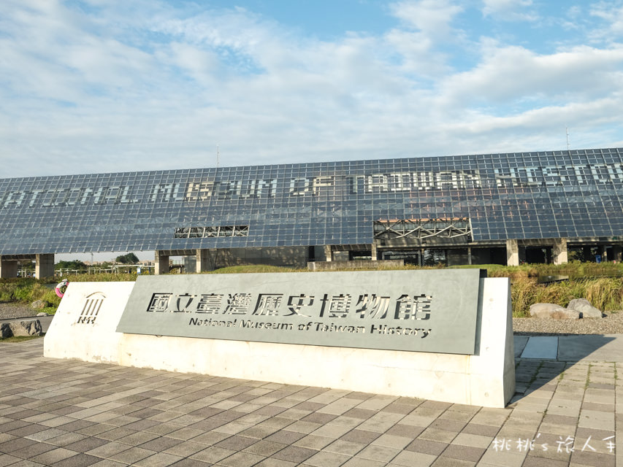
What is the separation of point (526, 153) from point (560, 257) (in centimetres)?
1065

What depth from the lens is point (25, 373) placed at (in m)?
9.16

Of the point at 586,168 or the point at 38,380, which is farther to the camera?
the point at 586,168

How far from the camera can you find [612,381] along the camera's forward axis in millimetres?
7093

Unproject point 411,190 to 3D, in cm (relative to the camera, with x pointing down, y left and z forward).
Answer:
(-384, -899, 4192)

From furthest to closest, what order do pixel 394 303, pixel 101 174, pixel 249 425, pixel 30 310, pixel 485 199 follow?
pixel 101 174, pixel 485 199, pixel 30 310, pixel 394 303, pixel 249 425

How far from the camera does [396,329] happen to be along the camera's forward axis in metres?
7.07

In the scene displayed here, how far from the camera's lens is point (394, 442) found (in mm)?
5064

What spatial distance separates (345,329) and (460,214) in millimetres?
34372

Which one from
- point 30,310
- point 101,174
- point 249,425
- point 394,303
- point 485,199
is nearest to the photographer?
point 249,425

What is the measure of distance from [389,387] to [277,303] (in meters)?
2.49

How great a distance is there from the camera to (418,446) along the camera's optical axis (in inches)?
194

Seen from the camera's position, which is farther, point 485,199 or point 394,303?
point 485,199

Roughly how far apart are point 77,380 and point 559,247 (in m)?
38.1

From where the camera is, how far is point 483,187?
4060cm

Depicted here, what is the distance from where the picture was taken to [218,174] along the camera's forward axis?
47.1m

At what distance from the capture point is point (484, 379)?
6.30 metres

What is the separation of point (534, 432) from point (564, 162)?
138 ft

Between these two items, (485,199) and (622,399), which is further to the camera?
(485,199)

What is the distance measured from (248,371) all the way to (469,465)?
4611 mm

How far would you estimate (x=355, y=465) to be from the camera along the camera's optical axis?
14.8 ft

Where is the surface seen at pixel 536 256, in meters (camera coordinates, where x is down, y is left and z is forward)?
(2.52, -24.63, 50.67)

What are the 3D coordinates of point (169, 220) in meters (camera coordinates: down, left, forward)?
(-1.16, 12.96, 43.25)
